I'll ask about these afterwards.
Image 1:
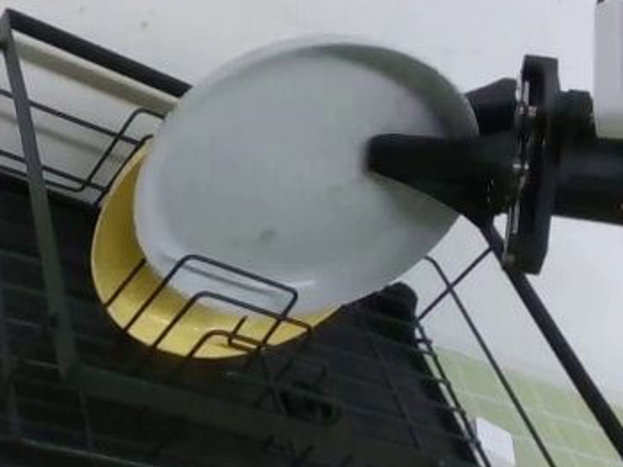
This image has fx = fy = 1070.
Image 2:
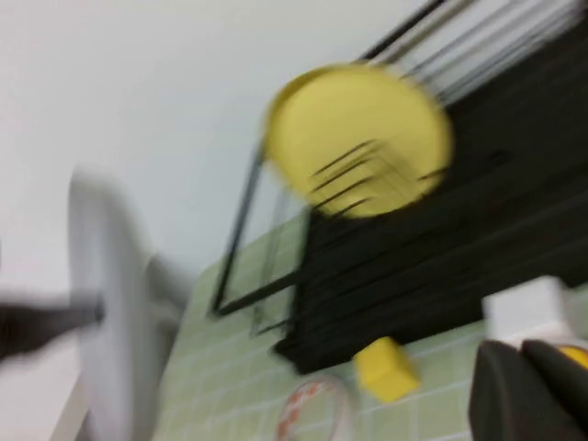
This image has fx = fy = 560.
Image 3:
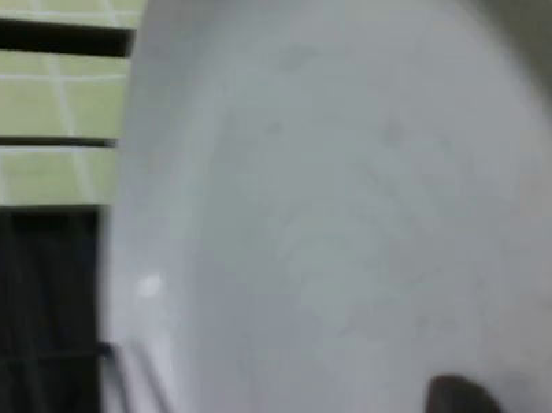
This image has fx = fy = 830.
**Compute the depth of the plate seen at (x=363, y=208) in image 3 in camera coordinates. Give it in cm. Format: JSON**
{"result_cm": 18.1}

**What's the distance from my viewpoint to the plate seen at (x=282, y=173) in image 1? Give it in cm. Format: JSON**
{"result_cm": 60.0}

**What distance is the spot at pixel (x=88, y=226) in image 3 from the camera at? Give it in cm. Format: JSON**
{"result_cm": 34.7}

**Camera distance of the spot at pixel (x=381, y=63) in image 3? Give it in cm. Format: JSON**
{"result_cm": 16.8}

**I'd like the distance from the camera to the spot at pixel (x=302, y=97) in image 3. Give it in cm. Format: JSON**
{"result_cm": 19.4}

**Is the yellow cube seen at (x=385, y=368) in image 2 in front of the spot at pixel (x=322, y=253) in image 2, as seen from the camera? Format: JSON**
{"result": true}

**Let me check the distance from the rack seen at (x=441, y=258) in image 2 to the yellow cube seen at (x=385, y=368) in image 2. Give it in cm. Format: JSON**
{"result_cm": 11.2}

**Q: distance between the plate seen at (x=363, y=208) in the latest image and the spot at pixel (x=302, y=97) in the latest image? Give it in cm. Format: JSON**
{"result_cm": 3.2}

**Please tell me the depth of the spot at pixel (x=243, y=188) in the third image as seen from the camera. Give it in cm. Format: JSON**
{"result_cm": 22.2}

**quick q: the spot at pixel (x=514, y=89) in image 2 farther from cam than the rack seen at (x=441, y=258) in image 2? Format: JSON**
{"result": true}

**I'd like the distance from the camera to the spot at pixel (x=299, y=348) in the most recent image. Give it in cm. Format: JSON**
{"result_cm": 20.8}

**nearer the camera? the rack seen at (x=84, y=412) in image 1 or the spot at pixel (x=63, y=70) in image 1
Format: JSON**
{"result": "rack seen at (x=84, y=412) in image 1"}

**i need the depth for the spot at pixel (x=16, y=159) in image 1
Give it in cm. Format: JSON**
{"result_cm": 73.2}

